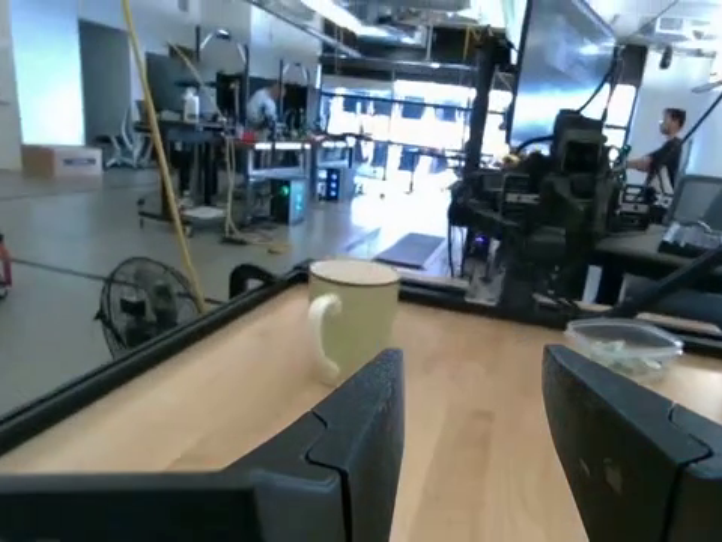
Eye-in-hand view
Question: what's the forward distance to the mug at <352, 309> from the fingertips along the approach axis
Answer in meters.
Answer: 0.336 meters

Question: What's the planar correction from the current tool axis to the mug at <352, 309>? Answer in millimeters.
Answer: 81 millimeters to the left, then 136 millimeters down

